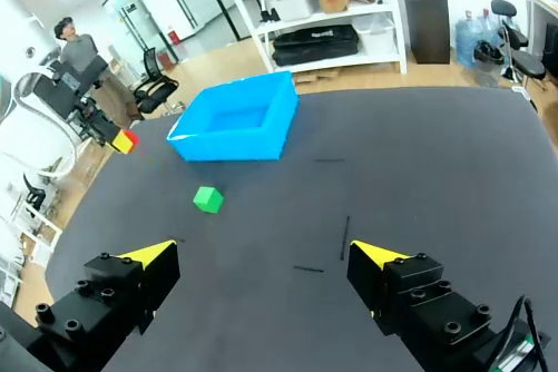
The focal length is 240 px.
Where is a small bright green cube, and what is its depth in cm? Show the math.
Pixel: (208, 199)
Endpoints: (197, 193), (221, 205)
Apparent size = sqrt((221 - 197)^2 + (205 - 193)^2) = 27 px
Physical size: about 4.2 cm
Depth = focal length * physical size / apparent size = 240 * 4.2 / 27 = 37.3 cm
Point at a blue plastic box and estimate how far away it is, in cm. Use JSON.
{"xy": [237, 120], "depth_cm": 50.4}
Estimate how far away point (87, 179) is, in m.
2.290
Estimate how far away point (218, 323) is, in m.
0.240
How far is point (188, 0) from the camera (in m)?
2.998
